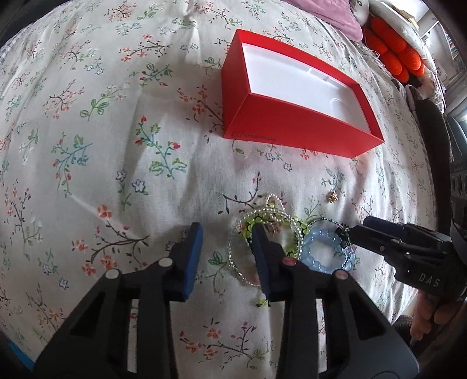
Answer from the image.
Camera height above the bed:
4.8 inches
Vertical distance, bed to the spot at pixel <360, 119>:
1.5 inches
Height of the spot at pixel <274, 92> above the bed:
1.3 inches
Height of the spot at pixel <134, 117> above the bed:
0.0 inches
